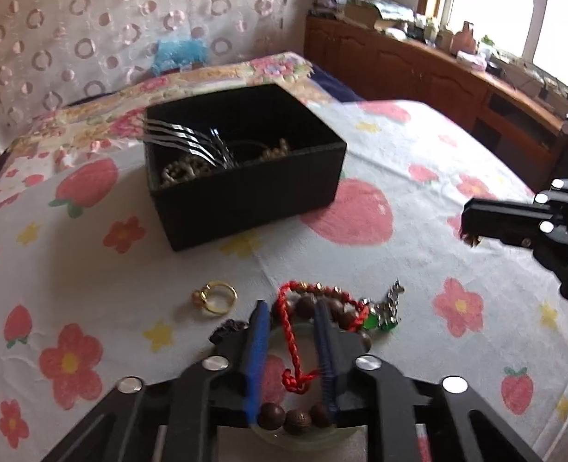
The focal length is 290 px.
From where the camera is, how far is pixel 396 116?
13.68 inches

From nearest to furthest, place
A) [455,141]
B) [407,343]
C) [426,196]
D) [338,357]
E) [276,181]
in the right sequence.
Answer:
[338,357] → [407,343] → [276,181] → [426,196] → [455,141]

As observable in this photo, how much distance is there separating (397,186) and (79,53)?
203.5 cm

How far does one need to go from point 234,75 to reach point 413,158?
44.12 inches

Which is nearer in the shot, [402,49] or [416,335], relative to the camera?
[416,335]

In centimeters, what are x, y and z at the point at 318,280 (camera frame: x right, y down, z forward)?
(2.2, 3.1, 17.6)

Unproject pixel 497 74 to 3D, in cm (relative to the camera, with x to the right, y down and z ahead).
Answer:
(111.4, -83.5, 101.2)

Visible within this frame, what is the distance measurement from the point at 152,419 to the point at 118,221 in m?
0.181

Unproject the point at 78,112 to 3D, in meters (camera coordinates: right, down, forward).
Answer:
(-0.895, -0.518, 0.925)

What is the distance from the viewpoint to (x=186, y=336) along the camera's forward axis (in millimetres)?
148

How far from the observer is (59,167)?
25.98 inches

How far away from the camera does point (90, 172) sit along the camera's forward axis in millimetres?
243

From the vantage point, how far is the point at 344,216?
8.43 inches

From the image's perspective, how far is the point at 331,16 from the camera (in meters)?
1.603

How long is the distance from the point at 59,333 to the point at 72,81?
6.629ft

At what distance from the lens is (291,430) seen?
0.357 feet

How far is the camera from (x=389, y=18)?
1228mm

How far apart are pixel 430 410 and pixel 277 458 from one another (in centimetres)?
8.9

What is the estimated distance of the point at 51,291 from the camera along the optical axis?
155 mm

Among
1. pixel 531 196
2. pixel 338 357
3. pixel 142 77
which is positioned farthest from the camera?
pixel 142 77

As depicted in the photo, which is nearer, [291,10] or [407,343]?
[407,343]

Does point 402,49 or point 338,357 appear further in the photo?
point 402,49

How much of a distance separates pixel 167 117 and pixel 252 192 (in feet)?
0.412
